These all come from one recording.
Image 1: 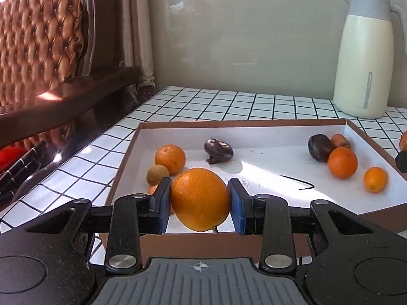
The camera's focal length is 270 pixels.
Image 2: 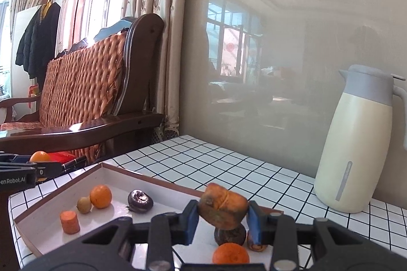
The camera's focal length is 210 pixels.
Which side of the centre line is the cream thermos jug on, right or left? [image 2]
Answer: right
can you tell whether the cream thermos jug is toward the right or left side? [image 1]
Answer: right
